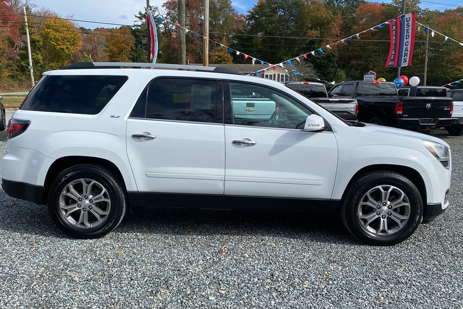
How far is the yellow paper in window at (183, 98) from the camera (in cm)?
437.9
